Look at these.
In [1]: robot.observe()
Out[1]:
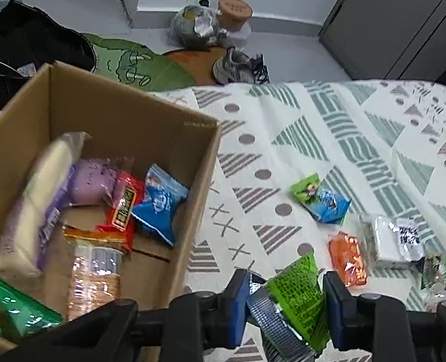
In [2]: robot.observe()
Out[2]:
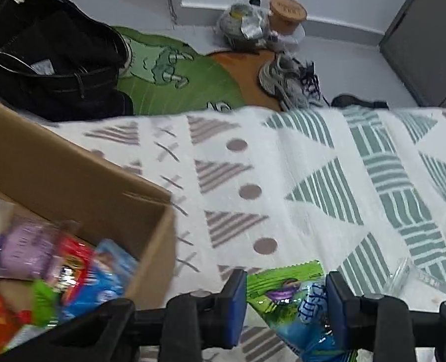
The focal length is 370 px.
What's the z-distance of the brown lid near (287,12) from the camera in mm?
1108
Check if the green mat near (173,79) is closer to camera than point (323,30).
Yep
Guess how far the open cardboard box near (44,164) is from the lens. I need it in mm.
191
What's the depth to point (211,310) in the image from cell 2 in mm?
104
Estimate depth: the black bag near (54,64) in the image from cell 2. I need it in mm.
689
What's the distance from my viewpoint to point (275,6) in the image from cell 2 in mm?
1108
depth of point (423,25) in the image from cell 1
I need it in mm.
1170
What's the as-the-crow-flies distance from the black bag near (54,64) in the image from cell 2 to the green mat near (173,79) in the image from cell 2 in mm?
399
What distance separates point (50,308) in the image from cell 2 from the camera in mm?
174
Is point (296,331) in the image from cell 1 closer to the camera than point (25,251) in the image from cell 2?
Yep
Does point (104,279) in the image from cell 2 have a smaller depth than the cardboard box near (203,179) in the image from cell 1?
Yep
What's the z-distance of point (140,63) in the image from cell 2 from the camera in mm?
1032
